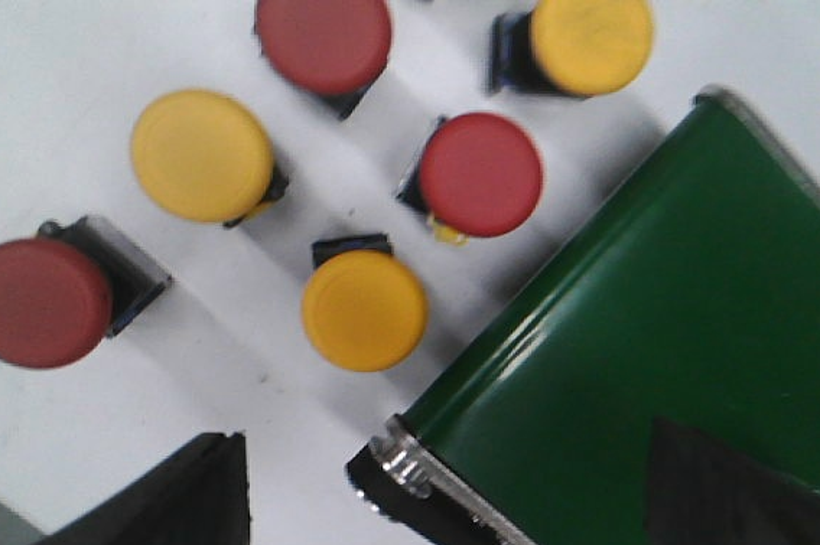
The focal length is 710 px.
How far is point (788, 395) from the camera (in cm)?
24.8
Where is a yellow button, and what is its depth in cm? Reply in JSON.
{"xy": [201, 147], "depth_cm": 19.9}
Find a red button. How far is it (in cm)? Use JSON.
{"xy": [46, 294], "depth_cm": 20.0}
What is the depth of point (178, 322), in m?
0.279
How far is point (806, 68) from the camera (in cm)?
30.2
